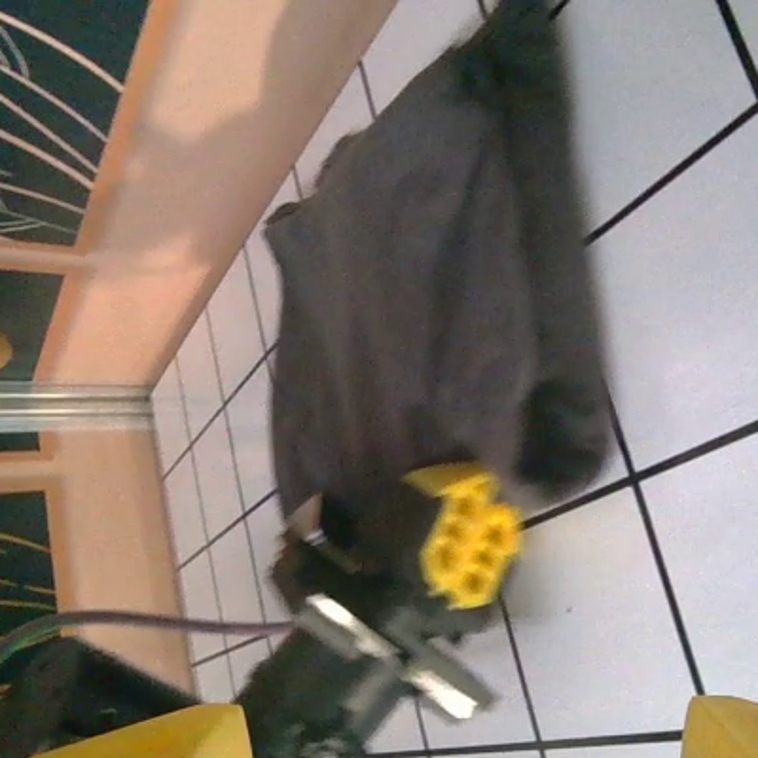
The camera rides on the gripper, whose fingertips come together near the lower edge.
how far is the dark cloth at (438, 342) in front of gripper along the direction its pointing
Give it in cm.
24.6 cm
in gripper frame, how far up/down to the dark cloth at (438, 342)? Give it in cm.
down 2.6 cm
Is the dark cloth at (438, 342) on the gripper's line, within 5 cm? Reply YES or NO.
YES
